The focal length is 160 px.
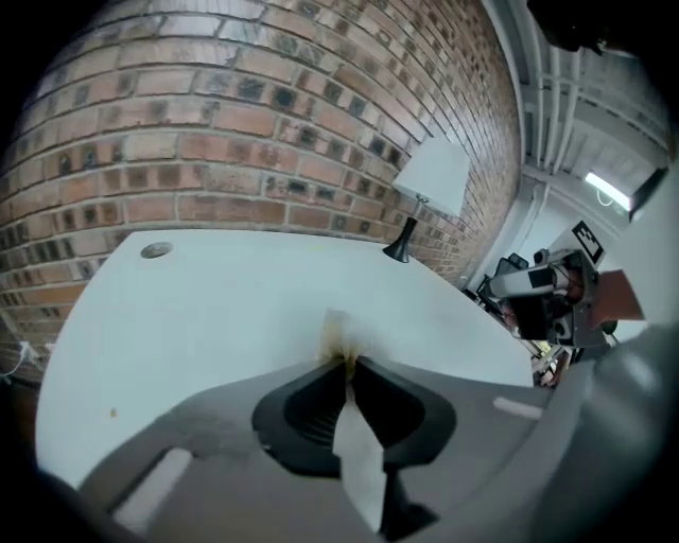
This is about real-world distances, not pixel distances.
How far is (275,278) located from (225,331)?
0.106 metres

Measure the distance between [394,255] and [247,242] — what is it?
1.306 ft

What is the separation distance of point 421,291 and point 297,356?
30.9 cm

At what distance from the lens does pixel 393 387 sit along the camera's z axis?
0.224 feet

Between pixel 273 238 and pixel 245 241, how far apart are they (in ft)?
0.205

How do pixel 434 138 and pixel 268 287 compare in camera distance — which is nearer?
pixel 268 287

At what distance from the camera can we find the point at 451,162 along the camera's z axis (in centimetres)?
30.8

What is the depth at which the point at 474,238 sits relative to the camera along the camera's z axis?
1.301m

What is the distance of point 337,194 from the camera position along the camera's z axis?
1.299ft

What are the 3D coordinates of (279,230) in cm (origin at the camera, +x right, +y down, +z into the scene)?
(-15.7, -11.4, 37.1)

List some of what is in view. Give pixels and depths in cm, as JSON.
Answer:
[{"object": "counter", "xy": [212, 308], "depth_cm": 14.3}, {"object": "tissue", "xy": [340, 330], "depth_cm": 11.3}, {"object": "lamp", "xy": [431, 186], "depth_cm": 33.0}]

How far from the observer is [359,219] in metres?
0.481

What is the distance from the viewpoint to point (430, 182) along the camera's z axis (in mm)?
329

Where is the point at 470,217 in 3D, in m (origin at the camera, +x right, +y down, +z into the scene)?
(0.949, -0.442, 0.974)

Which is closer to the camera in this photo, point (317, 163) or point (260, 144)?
point (260, 144)

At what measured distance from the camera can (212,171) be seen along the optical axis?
0.221 m

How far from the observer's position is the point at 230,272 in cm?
19.9

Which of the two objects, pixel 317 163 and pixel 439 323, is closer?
pixel 439 323
